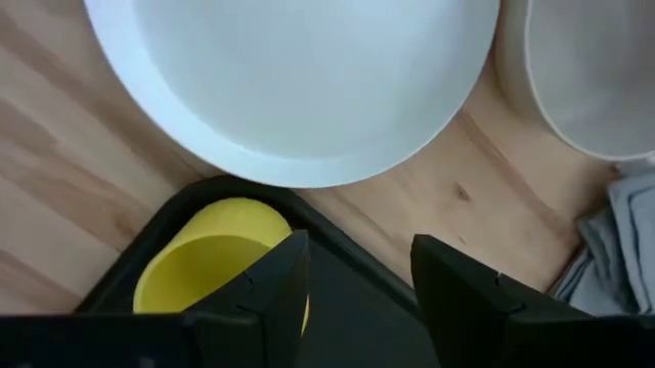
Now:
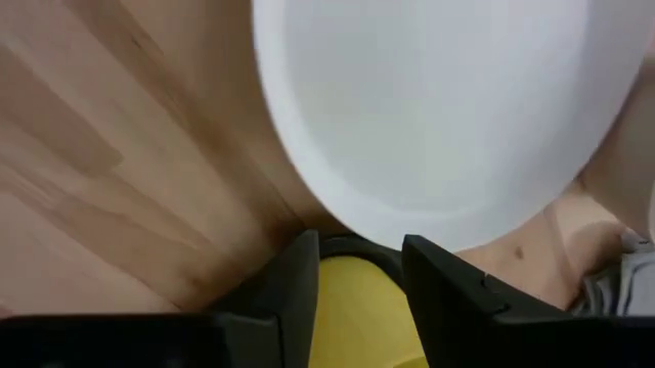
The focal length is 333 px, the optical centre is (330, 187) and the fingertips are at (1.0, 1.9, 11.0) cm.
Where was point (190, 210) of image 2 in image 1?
[110, 172]
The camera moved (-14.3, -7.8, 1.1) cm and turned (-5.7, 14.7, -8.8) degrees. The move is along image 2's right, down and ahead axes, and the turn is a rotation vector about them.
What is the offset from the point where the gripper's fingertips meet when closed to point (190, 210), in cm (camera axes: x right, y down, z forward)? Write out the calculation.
Match in image 1: (110, 172)
Lens distortion: small
Corrected for the turn = (110, 172) rotated by (5.7, -14.7, 8.8) degrees = (-37, 80)
Parallax in x = -37 - 190 = -227 px
Pixels from centre = -37 - 330 = -367 px
Depth = (focal length * move right - pixels from centre * move ahead) / parallax = (333 * (-14.3) - (-367) * 1.1) / (-227) = (-4761.9 - (-403.7)) / (-227) = -4358.2 / (-227) = 19.2 cm
Right of the camera = (x - centre x) * depth / focal length = (190 - 330) * 19.2 / 333 = -8.1 cm
Down from the camera = (y - centre y) * depth / focal length = (210 - 187) * 19.2 / 333 = 1.3 cm
From the fingertips = (right, down, depth) - fingertips = (-8.1, 1.3, 19.2) - (1.0, 1.9, 11.0) = (-9.1, -0.6, 8.2) cm
If I closed now, would that point be between the fingertips? no
